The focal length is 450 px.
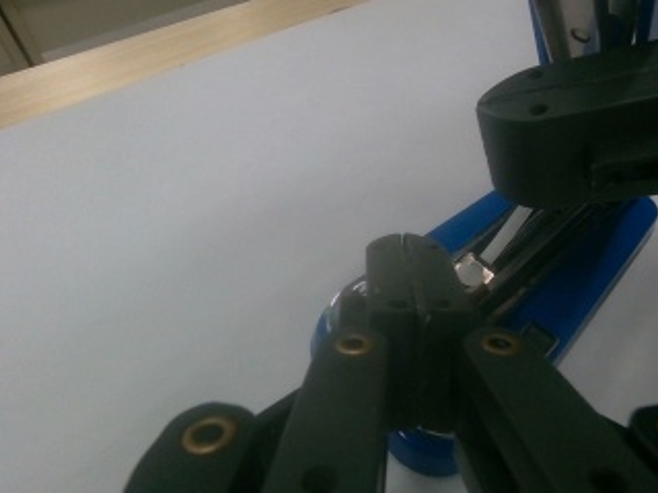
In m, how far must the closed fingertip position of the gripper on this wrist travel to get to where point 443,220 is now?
0.065

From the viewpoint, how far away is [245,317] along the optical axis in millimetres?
144

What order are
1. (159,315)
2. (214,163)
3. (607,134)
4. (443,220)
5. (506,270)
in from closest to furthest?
(607,134)
(506,270)
(159,315)
(443,220)
(214,163)

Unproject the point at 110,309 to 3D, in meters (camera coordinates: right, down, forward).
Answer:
(-0.070, 0.020, 0.148)

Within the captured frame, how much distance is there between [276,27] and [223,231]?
225 mm

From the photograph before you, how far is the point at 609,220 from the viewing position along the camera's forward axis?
0.148m

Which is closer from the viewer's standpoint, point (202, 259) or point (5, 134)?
point (202, 259)

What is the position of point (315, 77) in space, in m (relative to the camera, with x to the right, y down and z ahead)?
(-0.007, -0.091, 0.240)

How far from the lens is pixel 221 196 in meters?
0.181

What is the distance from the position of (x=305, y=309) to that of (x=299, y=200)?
5.1 centimetres

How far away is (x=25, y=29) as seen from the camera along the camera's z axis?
110.9 cm

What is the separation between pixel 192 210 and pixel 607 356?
0.153 metres

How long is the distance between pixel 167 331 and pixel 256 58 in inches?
6.87

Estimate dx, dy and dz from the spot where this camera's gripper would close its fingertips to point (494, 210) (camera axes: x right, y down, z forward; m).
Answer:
(0.041, -0.020, 0.041)

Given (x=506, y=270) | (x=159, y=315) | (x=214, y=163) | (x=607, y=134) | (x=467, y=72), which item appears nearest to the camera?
(x=607, y=134)

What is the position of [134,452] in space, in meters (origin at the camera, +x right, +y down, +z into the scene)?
(-0.050, 0.054, 0.118)

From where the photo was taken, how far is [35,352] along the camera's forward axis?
0.455ft

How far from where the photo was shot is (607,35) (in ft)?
0.282

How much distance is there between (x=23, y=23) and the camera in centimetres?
110.1

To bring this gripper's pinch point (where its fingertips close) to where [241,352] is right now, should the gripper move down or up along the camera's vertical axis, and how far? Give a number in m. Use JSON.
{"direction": "down", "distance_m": 0.024}

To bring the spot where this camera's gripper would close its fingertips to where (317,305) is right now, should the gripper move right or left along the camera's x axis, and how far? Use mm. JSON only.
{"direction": "left", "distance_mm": 21}

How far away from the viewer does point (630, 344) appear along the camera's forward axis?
0.435 ft

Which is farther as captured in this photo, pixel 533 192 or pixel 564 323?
pixel 564 323

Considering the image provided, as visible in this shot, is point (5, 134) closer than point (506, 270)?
No

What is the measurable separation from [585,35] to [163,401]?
13.7 centimetres

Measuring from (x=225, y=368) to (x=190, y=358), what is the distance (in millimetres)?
11

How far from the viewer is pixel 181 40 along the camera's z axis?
1.051 ft
